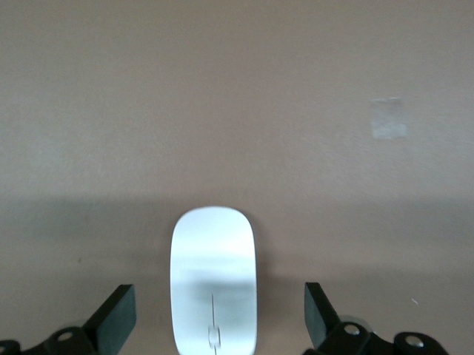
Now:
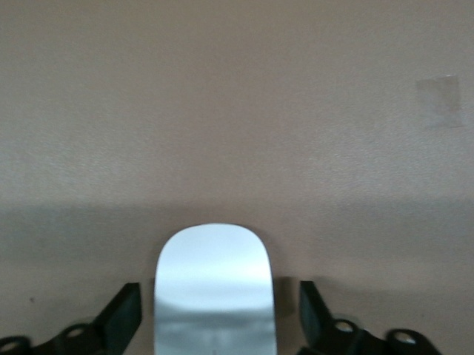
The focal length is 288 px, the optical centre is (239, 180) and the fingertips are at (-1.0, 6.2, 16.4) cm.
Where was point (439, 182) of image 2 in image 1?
[385, 179]
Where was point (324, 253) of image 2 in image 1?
[297, 234]
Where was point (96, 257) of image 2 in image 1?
[125, 231]
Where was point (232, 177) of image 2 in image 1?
[228, 172]
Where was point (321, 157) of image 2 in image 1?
[295, 158]
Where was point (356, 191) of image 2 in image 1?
[322, 185]
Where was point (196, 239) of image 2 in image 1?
[200, 219]
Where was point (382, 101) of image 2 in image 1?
[343, 116]
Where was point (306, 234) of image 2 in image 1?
[284, 217]
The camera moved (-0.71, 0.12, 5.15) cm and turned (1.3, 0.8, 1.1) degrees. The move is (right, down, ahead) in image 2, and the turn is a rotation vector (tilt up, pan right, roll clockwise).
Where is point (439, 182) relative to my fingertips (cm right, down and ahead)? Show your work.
Same point in image 1: (385, 179)
Lens distortion: small
Corrected for the turn = (385, 179) rotated by (-1.3, -0.8, -1.1) degrees = (380, 183)
Shift in x = 380 − 439 = -59 px
Pixels from centre = 380 − 239 = 141 px
Depth = (focal length × move right − pixels from centre × move ahead) ÷ shift = (288 × (-0.71) − 141 × 5.15) ÷ (-59) = (-204.48 − 726.15) ÷ (-59) = -930.63 ÷ (-59) = 15.8 cm
Right of the camera = (x − centre x) × depth ÷ focal length = (439 − 239) × 15.8 ÷ 288 = 11.0 cm
Down from the camera = (y − centre y) × depth ÷ focal length = (182 − 180) × 15.8 ÷ 288 = 0.1 cm
Offset = (right, down, depth) − fingertips = (11.0, 0.1, 15.8) − (-1.0, 6.2, 16.4) = (12.0, -6.1, -0.6) cm
If I closed now, would that point be between the fingertips? no
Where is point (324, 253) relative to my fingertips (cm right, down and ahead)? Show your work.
Same point in image 1: (297, 234)
Lens distortion: small
Corrected for the turn = (297, 234) rotated by (-1.3, -0.8, -1.1) degrees = (294, 240)
Shift in x = 294 − 324 = -30 px
Pixels from centre = 294 − 239 = 55 px
Depth = (focal length × move right − pixels from centre × move ahead) ÷ shift = (288 × (-0.71) − 55 × 5.15) ÷ (-30) = (-204.48 − 283.25) ÷ (-30) = -487.73 ÷ (-30) = 16.3 cm
Right of the camera = (x − centre x) × depth ÷ focal length = (324 − 239) × 16.3 ÷ 288 = 4.8 cm
Down from the camera = (y − centre y) × depth ÷ focal length = (253 − 180) × 16.3 ÷ 288 = 4.1 cm
Offset = (right, down, depth) − fingertips = (4.8, 4.1, 16.3) − (-1.0, 6.2, 16.4) = (5.8, -2.1, -0.1) cm
If I closed now, would that point be between the fingertips? no
